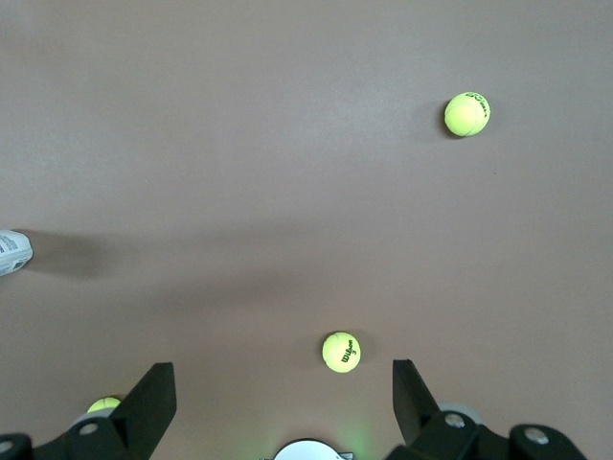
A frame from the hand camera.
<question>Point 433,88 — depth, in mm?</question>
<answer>608</answer>
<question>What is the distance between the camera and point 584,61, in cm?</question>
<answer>59.8</answer>
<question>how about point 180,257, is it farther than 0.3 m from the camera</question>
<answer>yes</answer>
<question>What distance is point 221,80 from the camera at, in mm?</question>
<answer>609</answer>
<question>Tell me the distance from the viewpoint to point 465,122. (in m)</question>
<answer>0.570</answer>
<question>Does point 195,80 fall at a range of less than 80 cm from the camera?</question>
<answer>yes</answer>
